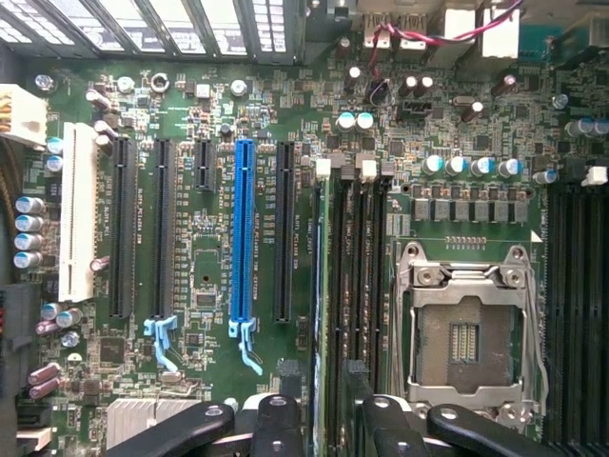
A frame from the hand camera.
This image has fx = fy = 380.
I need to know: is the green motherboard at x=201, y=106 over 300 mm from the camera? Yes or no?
no
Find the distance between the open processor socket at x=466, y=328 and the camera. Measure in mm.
Its depth is about 196 mm.
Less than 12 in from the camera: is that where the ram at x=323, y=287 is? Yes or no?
yes
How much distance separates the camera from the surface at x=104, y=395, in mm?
It's 193 mm away.
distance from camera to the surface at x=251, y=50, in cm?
Roughly 18.4 cm.
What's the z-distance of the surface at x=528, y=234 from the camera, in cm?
It's about 20.0 cm away.
